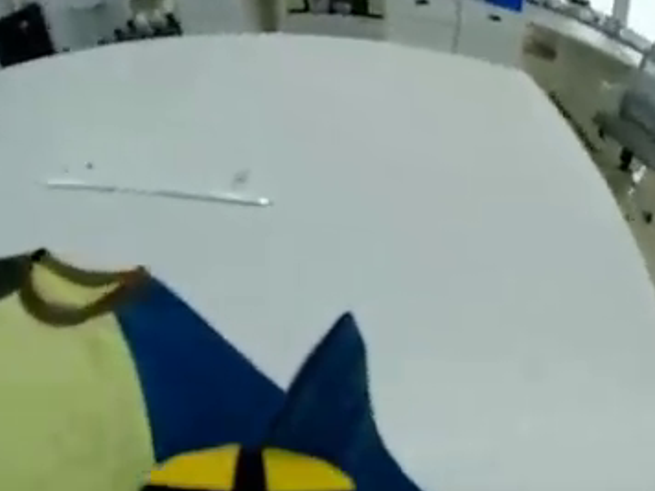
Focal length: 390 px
(1) Checking: how far is the spot at pixel (34, 370) from my camera right now? A rough figure will do.
Solution: Roughly 21 cm.
(2) Checking: how far is the spot at pixel (61, 19) from my camera right now? A rough figure will do.
Solution: Roughly 183 cm.
(3) Checking: how far is the spot at pixel (98, 199) from my camera right now? A rough figure will do.
Solution: Roughly 36 cm.
(4) Checking: how far is the spot at pixel (240, 135) from my camera right now? A rough figure will do.
Solution: Roughly 46 cm.
(5) Checking: how far is the spot at pixel (41, 241) from my camera right now? A rough figure will do.
Solution: Roughly 31 cm.
(6) Checking: how far is the spot at pixel (249, 125) from my camera right now? A rough figure will do.
Solution: Roughly 48 cm.
(7) What's the spatial distance between the spot at pixel (249, 125) and the spot at pixel (240, 135)? A rough figure will do.
Solution: Roughly 3 cm.
(8) Could you tell me how far apart the spot at pixel (411, 263) and the spot at pixel (98, 199) really are? A rough figure will do.
Solution: Roughly 32 cm.
